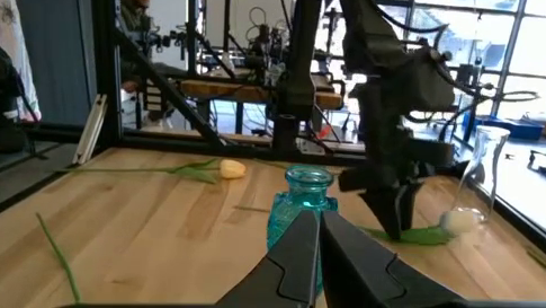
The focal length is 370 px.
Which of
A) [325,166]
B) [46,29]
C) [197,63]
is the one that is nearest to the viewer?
[325,166]

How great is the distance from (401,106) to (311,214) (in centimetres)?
36.9

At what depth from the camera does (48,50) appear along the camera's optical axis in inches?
101.06

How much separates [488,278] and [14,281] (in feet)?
1.661

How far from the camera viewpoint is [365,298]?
0.211 ft

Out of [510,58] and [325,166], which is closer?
[325,166]

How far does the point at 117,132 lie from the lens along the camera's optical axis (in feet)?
2.492

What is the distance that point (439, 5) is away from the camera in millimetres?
4323

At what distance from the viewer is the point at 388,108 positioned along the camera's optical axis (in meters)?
0.451

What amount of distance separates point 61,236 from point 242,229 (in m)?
0.216

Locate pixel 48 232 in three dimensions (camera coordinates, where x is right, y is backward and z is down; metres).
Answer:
(-0.270, -0.447, 0.096)

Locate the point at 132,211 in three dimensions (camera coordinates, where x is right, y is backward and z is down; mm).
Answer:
(-195, -514, 80)

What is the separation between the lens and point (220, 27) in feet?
9.113

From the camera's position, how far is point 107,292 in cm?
35.3

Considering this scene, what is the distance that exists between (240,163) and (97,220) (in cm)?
30.7

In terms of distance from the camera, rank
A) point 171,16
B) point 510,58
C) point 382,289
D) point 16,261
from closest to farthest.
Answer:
point 382,289
point 16,261
point 171,16
point 510,58

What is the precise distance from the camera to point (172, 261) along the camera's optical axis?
1.335ft

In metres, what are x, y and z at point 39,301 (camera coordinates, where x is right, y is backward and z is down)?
(-0.212, -0.336, 0.135)

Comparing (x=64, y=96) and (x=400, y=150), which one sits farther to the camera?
(x=64, y=96)

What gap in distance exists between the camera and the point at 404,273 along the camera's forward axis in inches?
2.61

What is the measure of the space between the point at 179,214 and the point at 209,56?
5.423 feet

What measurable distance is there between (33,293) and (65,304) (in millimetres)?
38

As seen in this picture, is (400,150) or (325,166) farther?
(325,166)
